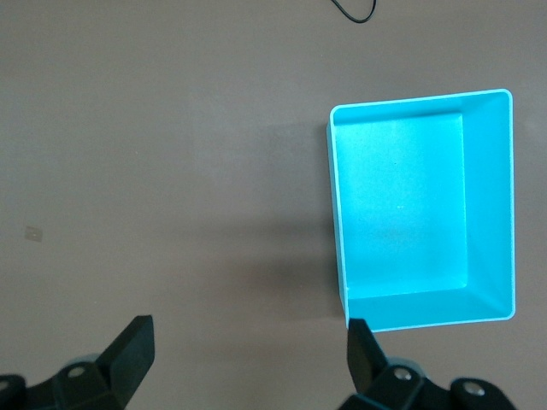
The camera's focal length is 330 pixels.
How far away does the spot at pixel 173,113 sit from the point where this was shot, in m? Somewhere near 0.533m.
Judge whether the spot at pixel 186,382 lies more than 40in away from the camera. no
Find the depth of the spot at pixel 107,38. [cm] Roughly 52.0cm.
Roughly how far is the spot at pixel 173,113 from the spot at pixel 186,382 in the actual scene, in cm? My estimate is 46.7cm.
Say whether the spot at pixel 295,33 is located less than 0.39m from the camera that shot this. no
